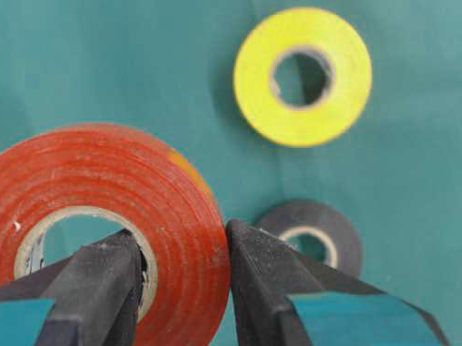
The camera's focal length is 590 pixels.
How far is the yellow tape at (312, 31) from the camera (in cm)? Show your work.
Physical size ≈ 7.5 cm
Opposite edges: (241, 46), (363, 107)
Size in the image = sqrt((363 - 241)^2 + (107 - 46)^2) = 136 px
Distance from the camera = focal length * physical size / size in the image = 590 * 7.5 / 136 = 32.5 cm
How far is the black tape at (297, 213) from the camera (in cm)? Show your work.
Physical size ≈ 5.7 cm
Opposite edges: (275, 207), (363, 253)
Size in the image = sqrt((363 - 275)^2 + (253 - 207)^2) = 99 px
Distance from the camera = focal length * physical size / size in the image = 590 * 5.7 / 99 = 34.0 cm
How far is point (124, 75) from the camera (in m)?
0.347
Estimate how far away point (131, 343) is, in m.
0.138
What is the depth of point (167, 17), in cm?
34.2
